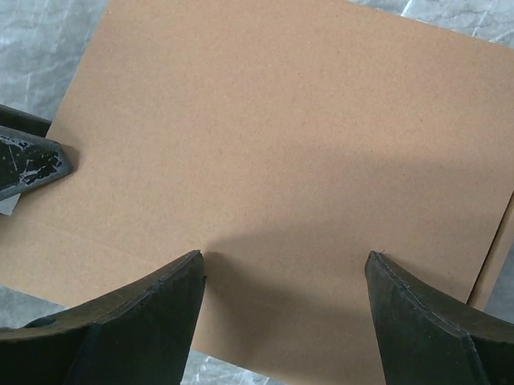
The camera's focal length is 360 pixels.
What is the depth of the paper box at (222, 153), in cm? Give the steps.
Actual span ≈ 19.7 cm
Edge pixels: (65, 98), (505, 252)
Span in pixels = sqrt((505 - 65)^2 + (252 - 98)^2) = 466 px
Distance = focal length * actual span / span in pixels = 360 * 19.7 / 466 = 15.2 cm
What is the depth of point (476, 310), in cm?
8.8
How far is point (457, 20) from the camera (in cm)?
17.0
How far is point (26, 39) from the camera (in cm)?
21.5
